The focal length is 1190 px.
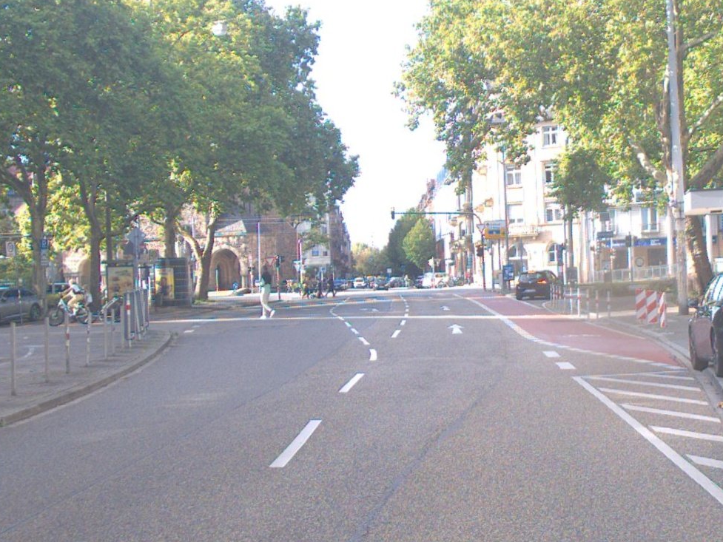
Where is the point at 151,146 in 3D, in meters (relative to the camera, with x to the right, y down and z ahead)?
(-10.04, -5.69, 58.85)

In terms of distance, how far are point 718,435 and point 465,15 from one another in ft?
104

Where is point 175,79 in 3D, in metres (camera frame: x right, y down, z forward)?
(-8.65, -8.58, 57.22)

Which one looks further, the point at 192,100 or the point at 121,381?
the point at 192,100

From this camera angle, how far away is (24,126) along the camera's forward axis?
4907cm

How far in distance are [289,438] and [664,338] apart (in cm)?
1594

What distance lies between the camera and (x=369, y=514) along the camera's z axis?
7.61 meters

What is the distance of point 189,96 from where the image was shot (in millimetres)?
56588

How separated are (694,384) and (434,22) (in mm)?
27582

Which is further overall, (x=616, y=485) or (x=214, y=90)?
(x=214, y=90)

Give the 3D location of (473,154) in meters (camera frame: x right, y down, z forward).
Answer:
(4.58, -4.53, 48.38)

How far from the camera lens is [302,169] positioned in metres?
72.4

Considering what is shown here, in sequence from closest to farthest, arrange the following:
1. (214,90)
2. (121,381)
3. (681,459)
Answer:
(681,459) → (121,381) → (214,90)

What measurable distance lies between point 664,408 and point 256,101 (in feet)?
213

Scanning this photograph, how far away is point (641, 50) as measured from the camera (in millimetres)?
32378

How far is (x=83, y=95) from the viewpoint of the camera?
52.0 meters

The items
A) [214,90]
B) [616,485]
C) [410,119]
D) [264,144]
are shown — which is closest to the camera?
[616,485]

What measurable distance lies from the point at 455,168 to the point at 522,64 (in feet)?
45.5

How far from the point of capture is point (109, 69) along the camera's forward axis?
162 feet

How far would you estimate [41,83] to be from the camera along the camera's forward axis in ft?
156

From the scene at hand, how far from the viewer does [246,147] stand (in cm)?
6256

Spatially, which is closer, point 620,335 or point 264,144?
point 620,335

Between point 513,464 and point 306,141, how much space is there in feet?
217
